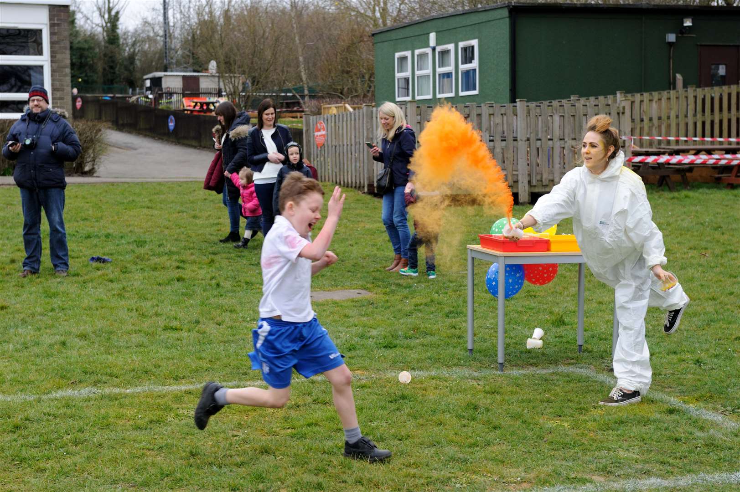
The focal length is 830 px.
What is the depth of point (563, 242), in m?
6.55
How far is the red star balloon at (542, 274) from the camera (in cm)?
728.5
